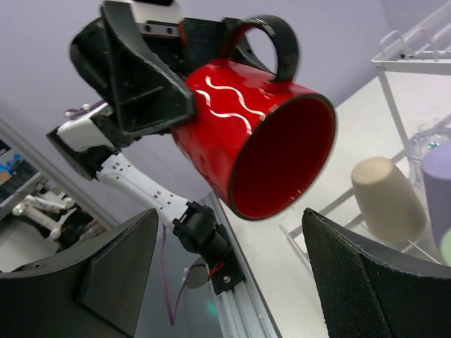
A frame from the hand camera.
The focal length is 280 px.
Query: Wedging a spacer between the lavender cup near 437,176 and the red cup near 246,134, should it be placed just left or right of the lavender cup near 437,176 in the image?
Result: left
Query: Two claims: the red cup near 246,134 is to the left of the lavender cup near 437,176, or the red cup near 246,134 is to the right of the lavender cup near 437,176, from the camera's view. Which direction appears in the false claim: left or right?
Result: right
Query: For a person standing where the camera is and facing the same way, which hand, right or left, is nearer to the tan cup near 387,198?
Result: right
